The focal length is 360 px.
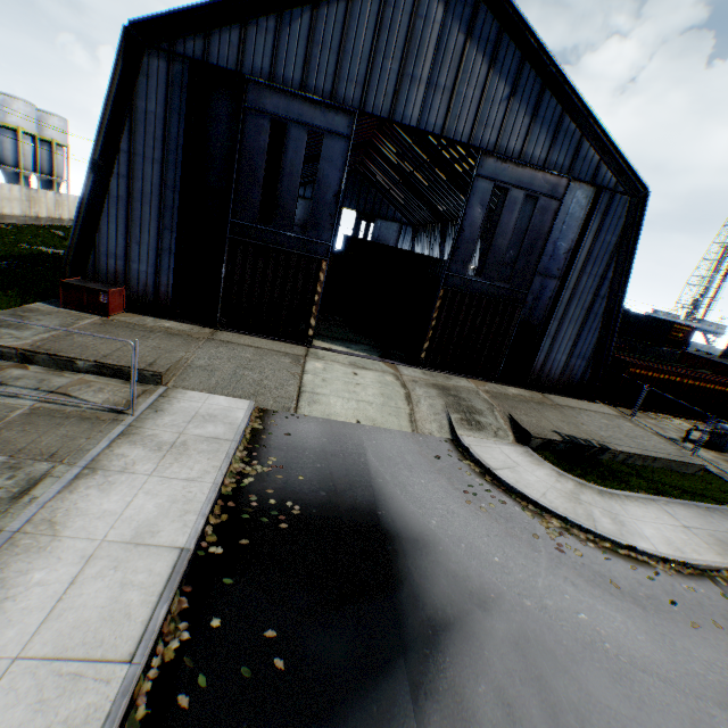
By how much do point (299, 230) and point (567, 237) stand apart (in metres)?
49.6

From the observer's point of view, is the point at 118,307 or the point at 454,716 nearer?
the point at 454,716

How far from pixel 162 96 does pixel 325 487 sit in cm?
1649

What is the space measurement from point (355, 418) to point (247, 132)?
41.4 feet

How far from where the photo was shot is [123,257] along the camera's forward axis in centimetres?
1636

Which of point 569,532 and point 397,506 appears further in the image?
point 569,532

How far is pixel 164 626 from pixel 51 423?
641cm

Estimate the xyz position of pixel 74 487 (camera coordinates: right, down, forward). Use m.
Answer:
(-5.80, 2.47, 7.29)

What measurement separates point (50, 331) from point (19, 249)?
19.8 metres

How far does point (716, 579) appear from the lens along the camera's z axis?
31.4ft

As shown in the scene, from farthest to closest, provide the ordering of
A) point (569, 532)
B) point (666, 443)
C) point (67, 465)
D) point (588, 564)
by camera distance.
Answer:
point (666, 443), point (569, 532), point (588, 564), point (67, 465)

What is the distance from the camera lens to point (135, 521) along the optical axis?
22.6ft

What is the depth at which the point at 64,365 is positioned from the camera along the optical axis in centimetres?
1150

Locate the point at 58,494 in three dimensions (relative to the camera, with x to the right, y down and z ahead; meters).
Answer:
(-5.92, 2.52, 7.05)

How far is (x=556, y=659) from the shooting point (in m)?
6.46

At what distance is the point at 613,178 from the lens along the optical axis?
17.4 meters

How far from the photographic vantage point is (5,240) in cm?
2761

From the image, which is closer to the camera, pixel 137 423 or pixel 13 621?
pixel 13 621

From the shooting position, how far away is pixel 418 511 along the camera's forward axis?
9.38 meters

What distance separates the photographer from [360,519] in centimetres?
862

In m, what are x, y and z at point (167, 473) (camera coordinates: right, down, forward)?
(-4.46, 2.49, 8.27)

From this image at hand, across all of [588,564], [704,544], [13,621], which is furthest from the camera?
[704,544]

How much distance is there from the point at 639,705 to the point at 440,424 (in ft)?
29.7
